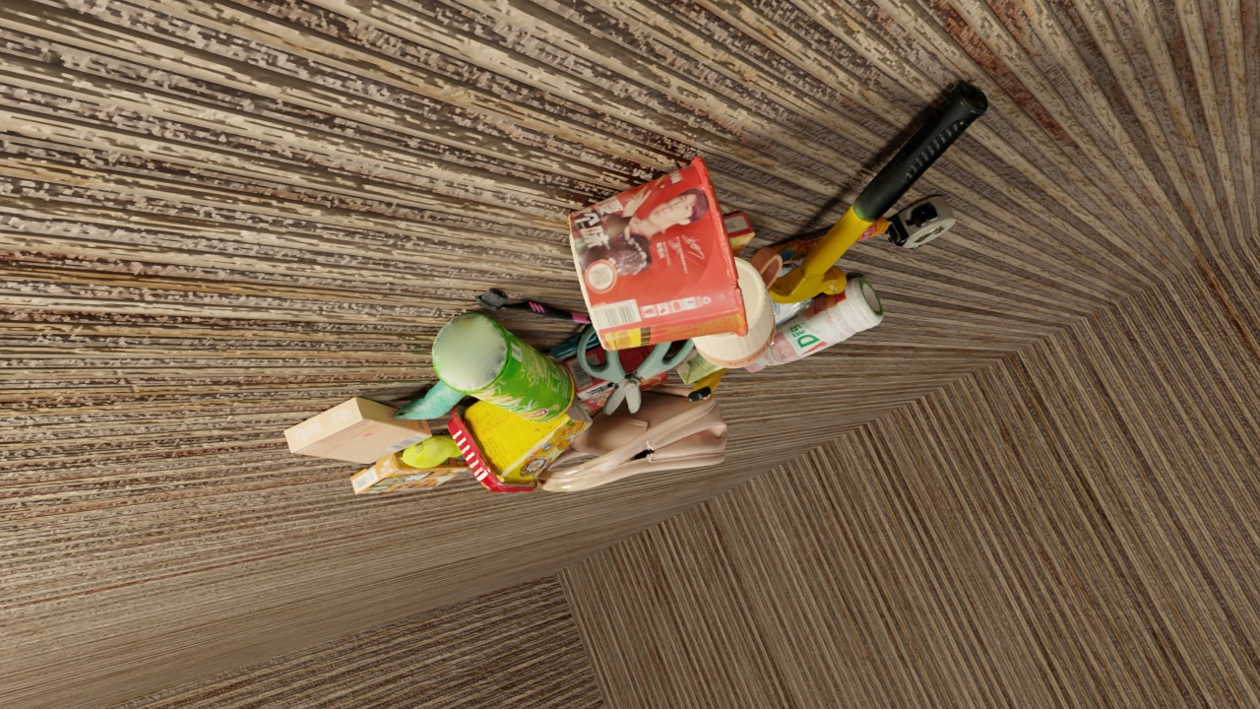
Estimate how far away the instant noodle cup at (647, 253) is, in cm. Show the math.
Opposite edges: (694, 157), (746, 333)
Physical span parallel to the image plane: about 13.7 cm
Span in pixels = sqrt((746 - 694)^2 + (333 - 157)^2) = 184 px
Focal length: about 900 px
Distance = focal length * physical span / span in pixels = 900 * 13.7 / 184 = 67.0 cm
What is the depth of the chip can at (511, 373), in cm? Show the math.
Opposite edges: (440, 330), (563, 412)
Physical span parallel to the image plane: about 14.3 cm
Span in pixels = sqrt((563 - 440)^2 + (412 - 330)^2) = 148 px
Distance = focal length * physical span / span in pixels = 900 * 14.3 / 148 = 87.0 cm
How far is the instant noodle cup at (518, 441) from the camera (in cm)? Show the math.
Opposite edges: (447, 426), (590, 423)
Physical span parallel to the image plane: about 16.2 cm
Span in pixels = sqrt((590 - 447)^2 + (426 - 423)^2) = 143 px
Distance = focal length * physical span / span in pixels = 900 * 16.2 / 143 = 102.0 cm
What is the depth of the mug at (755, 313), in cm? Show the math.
Opposite edges: (774, 251), (714, 364)
Physical span parallel to the image plane: about 12.0 cm
Span in pixels = sqrt((774 - 714)^2 + (364 - 251)^2) = 128 px
Distance = focal length * physical span / span in pixels = 900 * 12.0 / 128 = 84.4 cm
